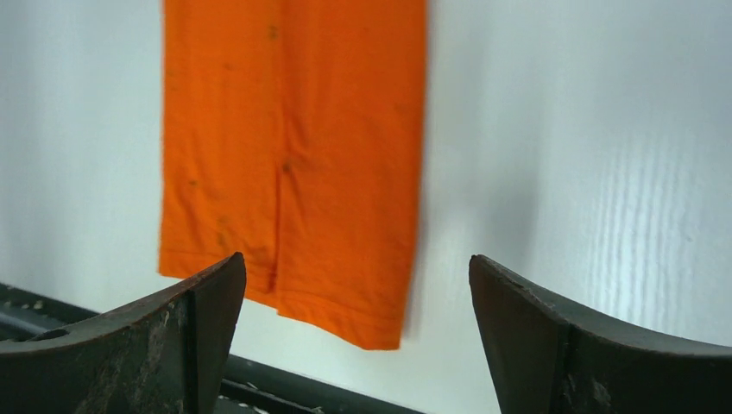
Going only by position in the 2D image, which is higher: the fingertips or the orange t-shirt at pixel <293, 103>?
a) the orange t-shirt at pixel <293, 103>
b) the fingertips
a
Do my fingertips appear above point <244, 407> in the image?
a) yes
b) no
a
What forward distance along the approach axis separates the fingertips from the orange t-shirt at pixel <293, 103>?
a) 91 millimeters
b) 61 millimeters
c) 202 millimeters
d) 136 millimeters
d
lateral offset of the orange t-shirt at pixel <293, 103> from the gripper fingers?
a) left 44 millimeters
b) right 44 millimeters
a
